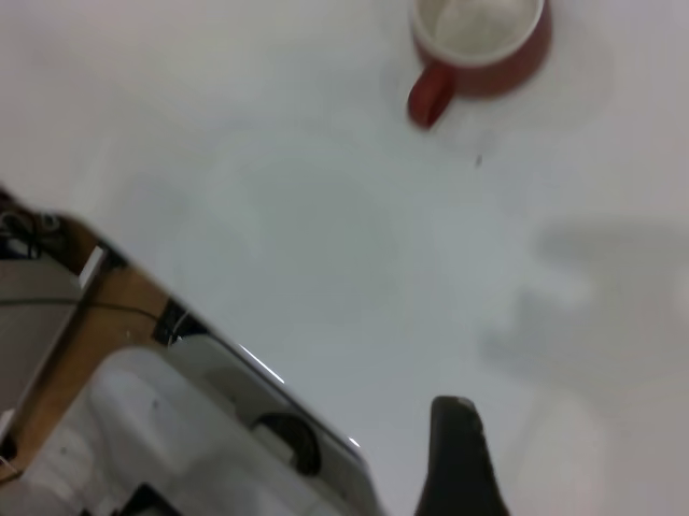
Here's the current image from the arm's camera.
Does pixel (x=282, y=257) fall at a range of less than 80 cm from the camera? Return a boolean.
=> true
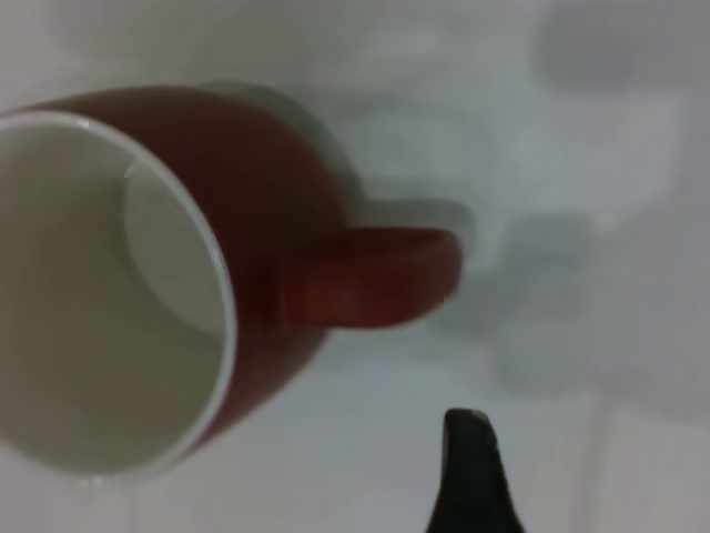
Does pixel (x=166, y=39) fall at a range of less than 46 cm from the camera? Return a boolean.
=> true
